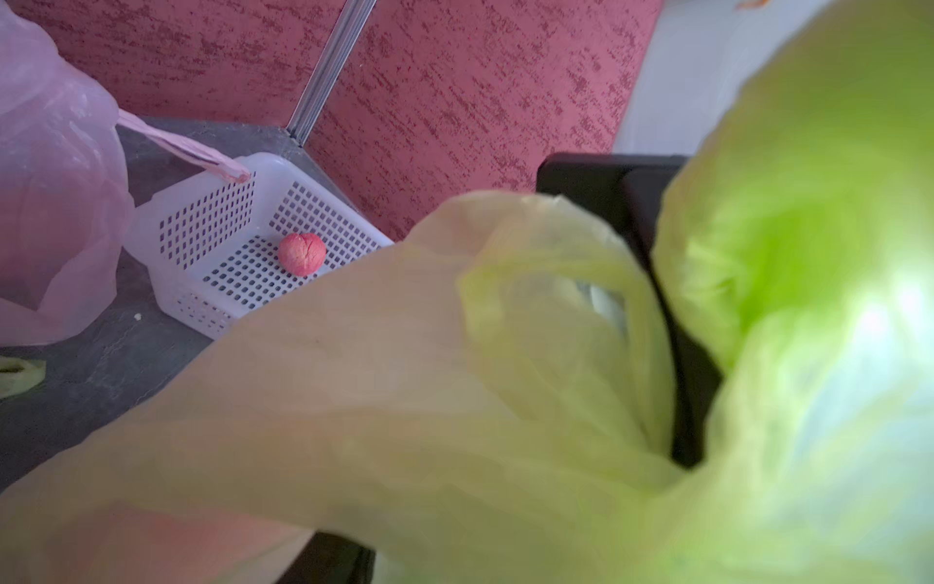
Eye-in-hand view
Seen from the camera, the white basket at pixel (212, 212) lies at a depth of 38.6 centimetres.
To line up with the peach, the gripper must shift left.
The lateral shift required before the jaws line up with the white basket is 29.5 centimetres left.
